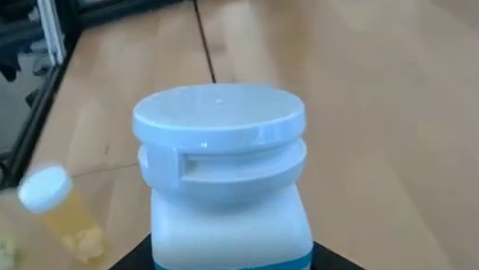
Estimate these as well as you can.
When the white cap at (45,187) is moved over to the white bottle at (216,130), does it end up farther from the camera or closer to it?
closer
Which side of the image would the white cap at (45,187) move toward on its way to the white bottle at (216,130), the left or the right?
right
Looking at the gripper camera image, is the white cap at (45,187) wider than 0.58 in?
yes
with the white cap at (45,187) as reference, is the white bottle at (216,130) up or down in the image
up
